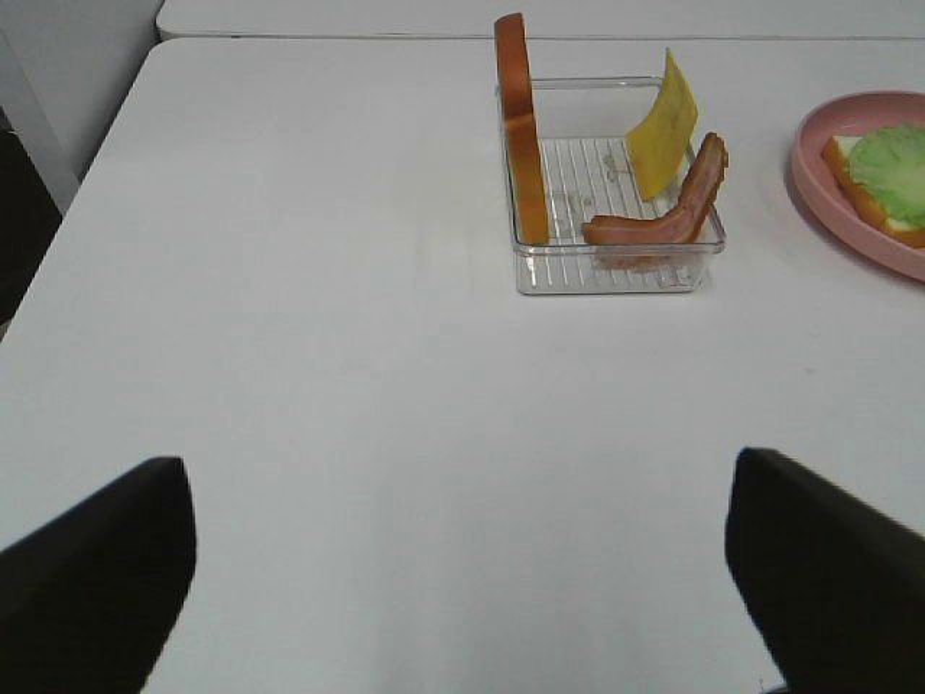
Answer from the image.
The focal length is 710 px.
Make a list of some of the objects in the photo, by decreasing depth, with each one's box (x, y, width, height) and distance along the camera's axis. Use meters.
clear plastic basket: [507, 77, 219, 218]; 0.587 m
pink plate: [791, 91, 134, 191]; 0.586 m
bread slice: [822, 136, 103, 111]; 0.554 m
yellow cheese slice: [626, 49, 72, 151]; 0.545 m
green lettuce: [848, 123, 77, 104]; 0.522 m
brown sausage: [582, 133, 146, 111]; 0.476 m

